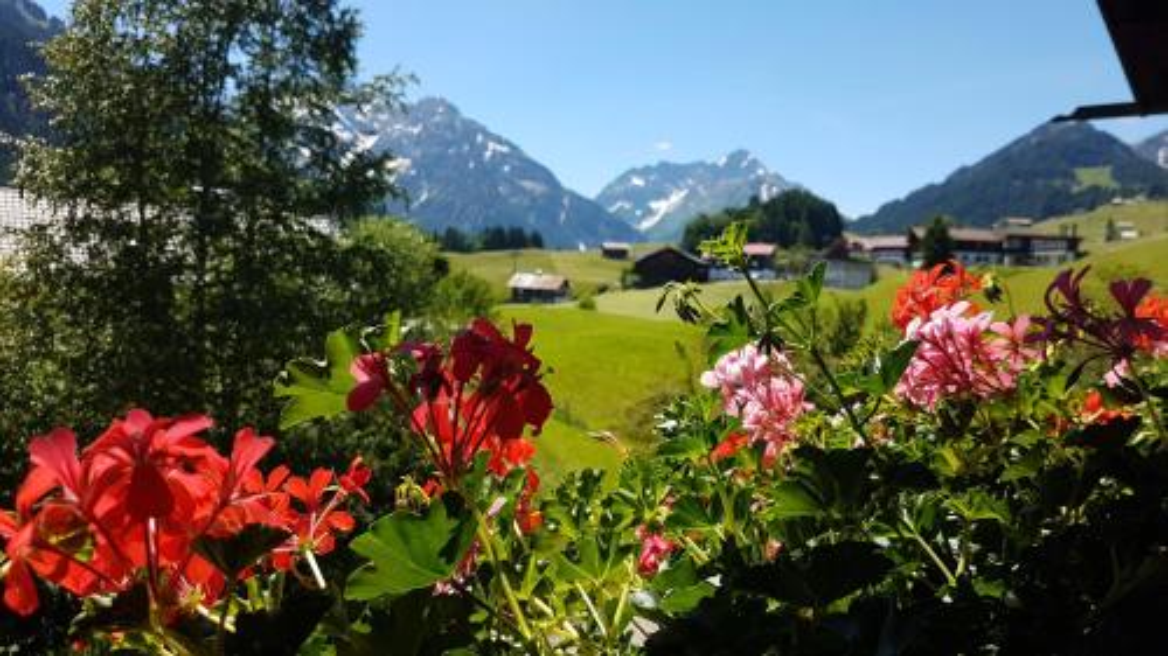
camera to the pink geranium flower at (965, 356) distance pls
Close to 103.1 cm.
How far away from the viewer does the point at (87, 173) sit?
About 123.1 cm.
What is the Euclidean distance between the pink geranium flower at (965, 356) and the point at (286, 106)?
It comes to 59.6 cm.
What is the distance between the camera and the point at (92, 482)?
102.0 cm from the camera.
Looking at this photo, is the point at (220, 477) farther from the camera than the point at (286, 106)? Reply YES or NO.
NO
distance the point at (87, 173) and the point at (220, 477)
About 34.7 cm, straight-line.
